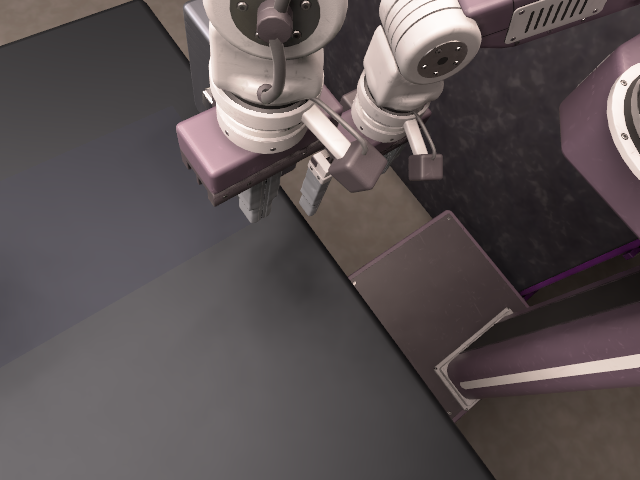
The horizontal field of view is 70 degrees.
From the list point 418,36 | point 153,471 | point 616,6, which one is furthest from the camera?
point 153,471

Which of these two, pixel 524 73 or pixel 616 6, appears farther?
pixel 524 73

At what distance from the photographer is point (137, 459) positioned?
1.599 feet

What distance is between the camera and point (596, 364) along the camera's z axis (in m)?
0.67

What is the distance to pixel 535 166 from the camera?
109.2cm

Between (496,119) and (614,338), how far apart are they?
0.66m

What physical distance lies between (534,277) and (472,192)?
11.56 inches

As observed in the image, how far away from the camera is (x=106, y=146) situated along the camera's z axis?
1.999 ft

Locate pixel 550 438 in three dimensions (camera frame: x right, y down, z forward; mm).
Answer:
(681, 586, 1358)

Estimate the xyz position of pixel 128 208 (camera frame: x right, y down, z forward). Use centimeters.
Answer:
(-24.3, -4.0, 58.4)

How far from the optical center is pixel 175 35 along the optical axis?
5.419 feet

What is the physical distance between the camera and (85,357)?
20.24 inches

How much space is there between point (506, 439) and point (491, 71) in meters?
1.02

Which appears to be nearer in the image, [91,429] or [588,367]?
[91,429]

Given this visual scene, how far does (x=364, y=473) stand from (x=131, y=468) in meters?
0.25

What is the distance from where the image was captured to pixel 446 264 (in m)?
1.23

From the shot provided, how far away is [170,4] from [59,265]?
58.38 inches

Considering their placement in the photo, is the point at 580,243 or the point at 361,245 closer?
the point at 580,243

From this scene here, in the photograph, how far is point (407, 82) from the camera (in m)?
0.38

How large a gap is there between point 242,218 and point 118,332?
0.20 m

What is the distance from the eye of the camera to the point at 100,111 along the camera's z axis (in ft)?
2.06

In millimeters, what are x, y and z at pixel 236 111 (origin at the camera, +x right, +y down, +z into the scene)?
(-49, -75, 268)

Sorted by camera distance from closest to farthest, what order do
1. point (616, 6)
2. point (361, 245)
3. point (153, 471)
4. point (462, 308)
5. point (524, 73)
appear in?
point (616, 6) < point (153, 471) < point (524, 73) < point (462, 308) < point (361, 245)
